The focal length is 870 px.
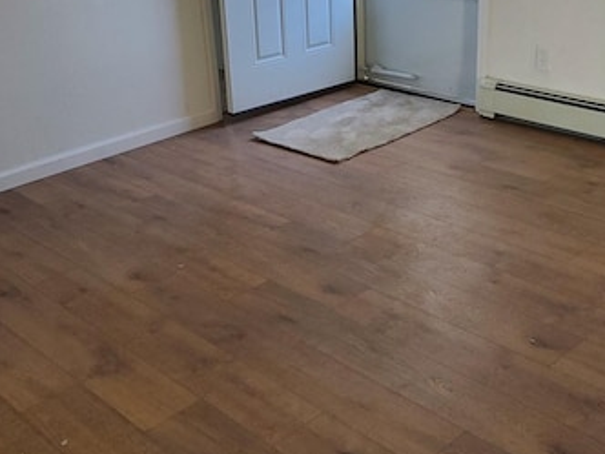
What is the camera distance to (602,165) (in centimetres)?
368

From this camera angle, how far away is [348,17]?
15.4ft

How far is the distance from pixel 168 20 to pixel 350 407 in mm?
2394

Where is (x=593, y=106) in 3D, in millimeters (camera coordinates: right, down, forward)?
(1306, -540, 3859)

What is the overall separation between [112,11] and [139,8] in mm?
144

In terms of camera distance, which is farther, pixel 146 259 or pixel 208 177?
pixel 208 177

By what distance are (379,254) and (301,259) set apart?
0.89ft

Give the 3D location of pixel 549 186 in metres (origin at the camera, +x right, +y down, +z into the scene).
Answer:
(0.99, -0.16, 3.49)

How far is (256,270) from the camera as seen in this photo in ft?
9.69

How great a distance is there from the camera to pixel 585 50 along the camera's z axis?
3.82 m

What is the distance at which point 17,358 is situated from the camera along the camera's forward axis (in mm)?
2556

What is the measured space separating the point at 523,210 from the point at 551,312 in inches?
29.3

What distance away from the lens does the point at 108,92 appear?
3.93 metres

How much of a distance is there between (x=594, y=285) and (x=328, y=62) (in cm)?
234

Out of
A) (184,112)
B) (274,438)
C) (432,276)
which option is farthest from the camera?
(184,112)

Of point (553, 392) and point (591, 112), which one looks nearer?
point (553, 392)

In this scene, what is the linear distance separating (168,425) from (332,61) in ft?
9.44

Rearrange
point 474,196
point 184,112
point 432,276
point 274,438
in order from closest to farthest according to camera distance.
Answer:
point 274,438 → point 432,276 → point 474,196 → point 184,112

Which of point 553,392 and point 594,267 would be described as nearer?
point 553,392

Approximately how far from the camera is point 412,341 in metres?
2.52

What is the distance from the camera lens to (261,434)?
7.20 ft

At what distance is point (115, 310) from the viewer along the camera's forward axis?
2768mm

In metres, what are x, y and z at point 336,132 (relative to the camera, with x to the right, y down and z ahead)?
(0.16, -0.46, 4.16)
